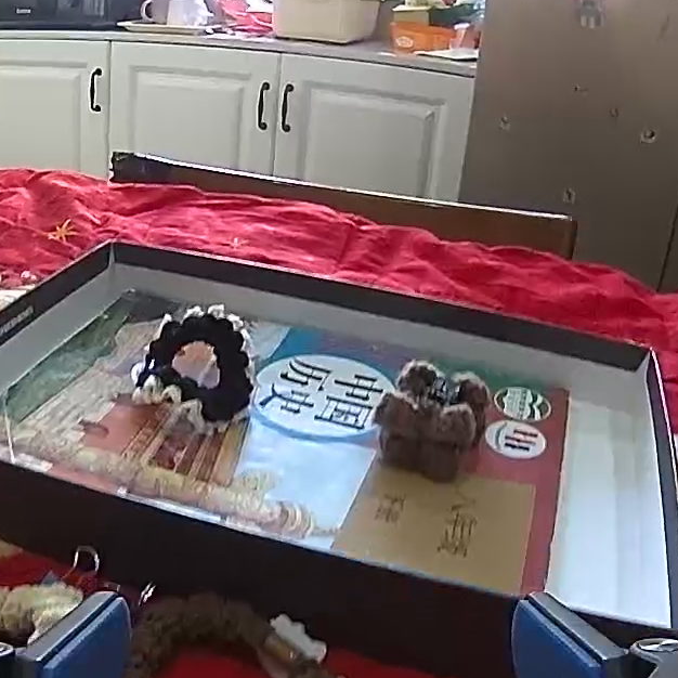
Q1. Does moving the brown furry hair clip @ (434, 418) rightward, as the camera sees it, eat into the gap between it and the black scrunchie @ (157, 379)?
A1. no

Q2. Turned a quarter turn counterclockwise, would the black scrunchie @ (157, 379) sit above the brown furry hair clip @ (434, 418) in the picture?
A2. no

